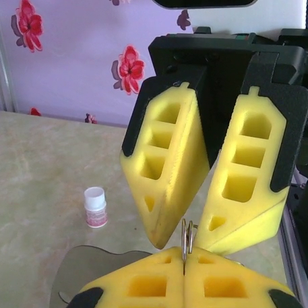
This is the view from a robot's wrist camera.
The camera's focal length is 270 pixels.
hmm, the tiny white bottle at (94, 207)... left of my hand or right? Left
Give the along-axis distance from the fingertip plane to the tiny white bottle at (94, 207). 20.2 centimetres
